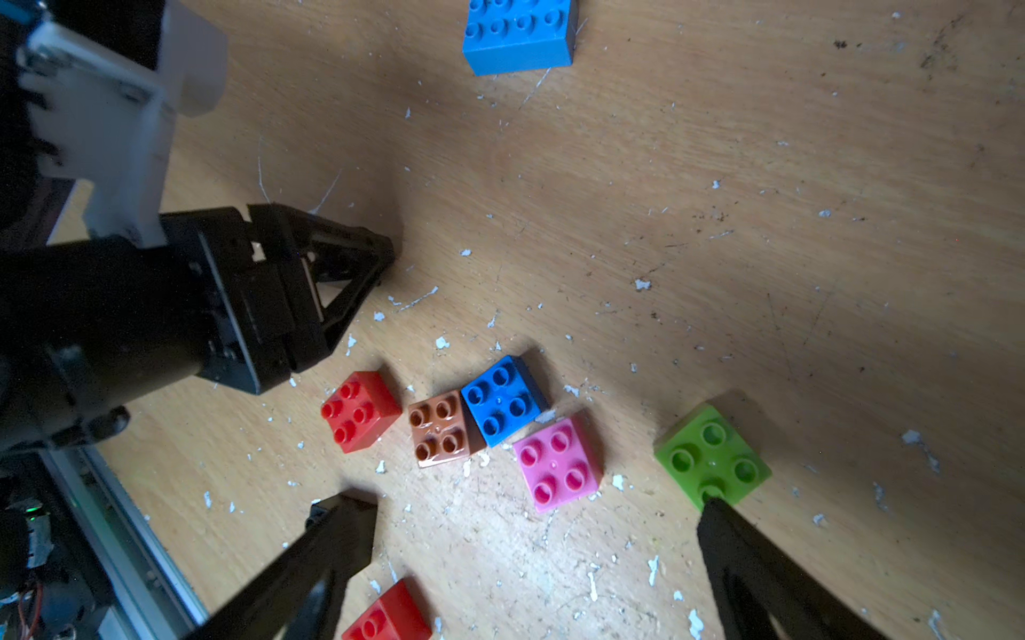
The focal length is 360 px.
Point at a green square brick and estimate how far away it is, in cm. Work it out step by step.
Position in the image: (711, 457)
Opposite edges: (679, 486), (741, 435)
Apparent size = sqrt((741 - 679)^2 + (486 - 435)^2) = 80 px
True size: about 3.1 cm
Distance from the camera = focal length * true size / apparent size = 360 * 3.1 / 80 = 13.9 cm
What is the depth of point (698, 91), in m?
0.185
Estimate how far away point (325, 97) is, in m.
0.271
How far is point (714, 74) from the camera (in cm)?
18.3
